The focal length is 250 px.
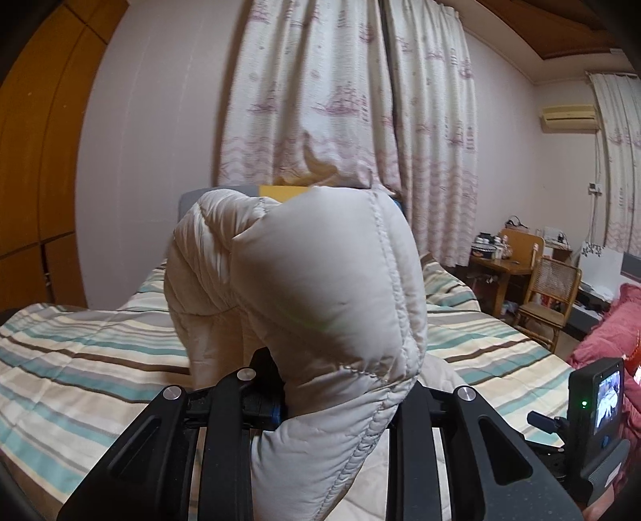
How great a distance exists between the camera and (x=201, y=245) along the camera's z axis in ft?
0.323

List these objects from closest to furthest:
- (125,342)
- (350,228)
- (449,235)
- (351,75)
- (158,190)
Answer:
1. (350,228)
2. (125,342)
3. (351,75)
4. (158,190)
5. (449,235)

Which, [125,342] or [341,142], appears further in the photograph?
[341,142]

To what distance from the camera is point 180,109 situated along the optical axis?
105.7cm

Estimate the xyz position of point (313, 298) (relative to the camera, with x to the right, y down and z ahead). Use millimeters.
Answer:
(-2, 8, 68)

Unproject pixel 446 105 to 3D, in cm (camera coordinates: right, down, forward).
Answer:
(83.2, -108.3, 123.0)

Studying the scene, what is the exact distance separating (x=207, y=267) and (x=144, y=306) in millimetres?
652

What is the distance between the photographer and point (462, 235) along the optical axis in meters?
1.504

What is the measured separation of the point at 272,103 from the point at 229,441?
1404 mm

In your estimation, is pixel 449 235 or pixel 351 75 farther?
pixel 449 235

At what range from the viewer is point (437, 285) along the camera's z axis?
1.009m

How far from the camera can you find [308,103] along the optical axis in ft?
3.491

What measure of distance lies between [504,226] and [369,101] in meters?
1.663

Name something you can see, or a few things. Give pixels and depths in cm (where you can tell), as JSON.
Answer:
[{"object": "patterned curtains", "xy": [344, 93], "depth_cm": 107.6}, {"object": "puffy cream quilted jacket", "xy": [304, 289], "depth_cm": 6.8}, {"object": "striped bedspread", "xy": [80, 360]}]

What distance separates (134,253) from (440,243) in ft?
6.357

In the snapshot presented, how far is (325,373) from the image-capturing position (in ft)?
0.223

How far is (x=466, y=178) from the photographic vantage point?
139.8 cm

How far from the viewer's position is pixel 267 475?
2.26 inches
